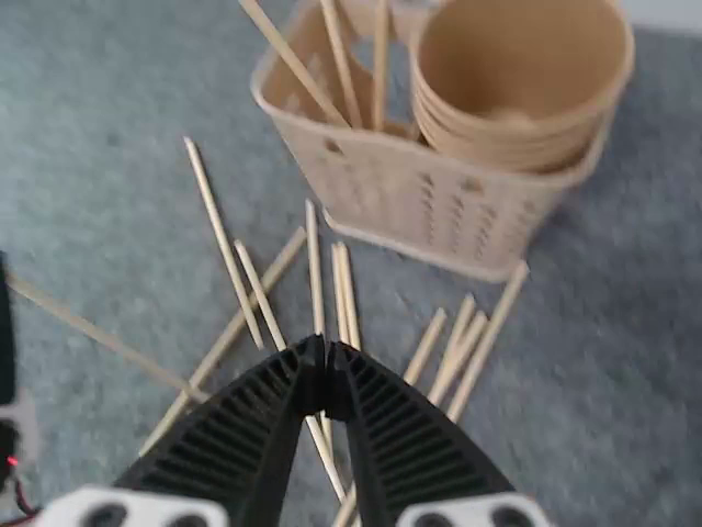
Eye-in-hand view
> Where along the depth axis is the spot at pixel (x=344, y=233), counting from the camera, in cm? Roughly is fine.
36cm.
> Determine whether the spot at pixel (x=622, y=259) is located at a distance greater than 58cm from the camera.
No.
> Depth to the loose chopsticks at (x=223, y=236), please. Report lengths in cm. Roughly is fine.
38cm.
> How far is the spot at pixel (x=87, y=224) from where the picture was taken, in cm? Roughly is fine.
40cm.
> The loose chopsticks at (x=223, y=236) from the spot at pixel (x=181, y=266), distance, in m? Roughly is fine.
0.04m.
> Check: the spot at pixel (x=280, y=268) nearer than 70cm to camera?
Yes.
